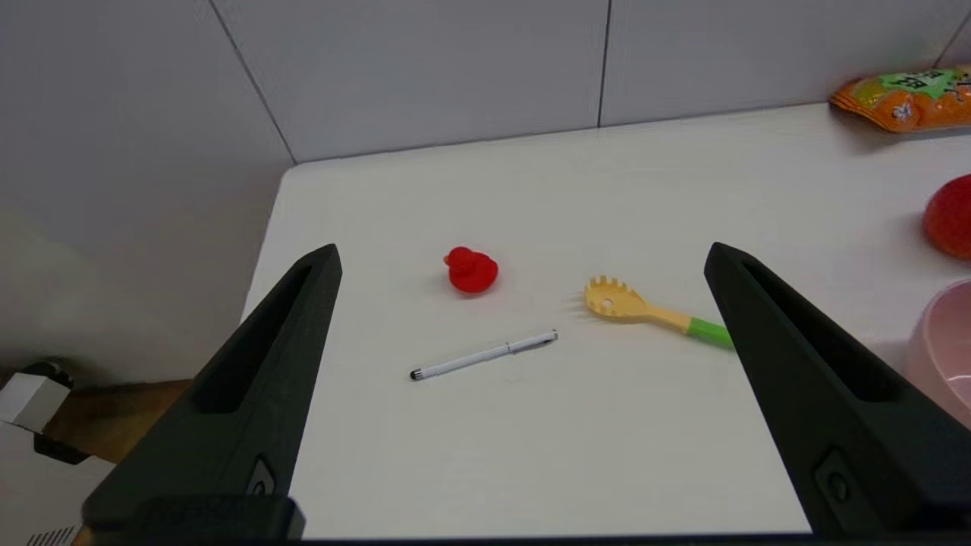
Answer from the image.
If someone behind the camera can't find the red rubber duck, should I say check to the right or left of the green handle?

left

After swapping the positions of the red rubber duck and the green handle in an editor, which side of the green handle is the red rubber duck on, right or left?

right

